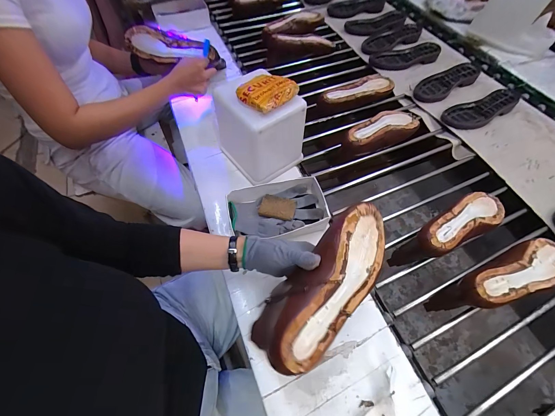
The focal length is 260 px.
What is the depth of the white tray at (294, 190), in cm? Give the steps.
Endpoints: (230, 220), (327, 203)
Physical size ~ 19.8 cm
Size in the image = sqrt((327 - 230)**2 + (220 - 203)**2) = 98 px
Distance = focal length * physical size / size in the image = 260 * 19.8 / 98 = 52.5 cm
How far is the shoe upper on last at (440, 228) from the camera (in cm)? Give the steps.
Endpoints: (387, 262), (500, 201)
Physical size ~ 28.3 cm
Size in the image = sqrt((500 - 387)**2 + (262 - 201)**2) = 128 px
Distance = focal length * physical size / size in the image = 260 * 28.3 / 128 = 57.5 cm
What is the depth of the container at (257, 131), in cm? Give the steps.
Endpoints: (259, 69), (259, 184)
Physical size ~ 24.6 cm
Size in the image = 184 - 69 = 115 px
Distance = focal length * physical size / size in the image = 260 * 24.6 / 115 = 55.6 cm
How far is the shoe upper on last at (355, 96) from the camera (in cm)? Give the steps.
Endpoints: (317, 108), (393, 81)
Physical size ~ 24.4 cm
Size in the image = sqrt((393 - 317)**2 + (108 - 81)**2) = 81 px
Distance = focal length * physical size / size in the image = 260 * 24.4 / 81 = 78.3 cm
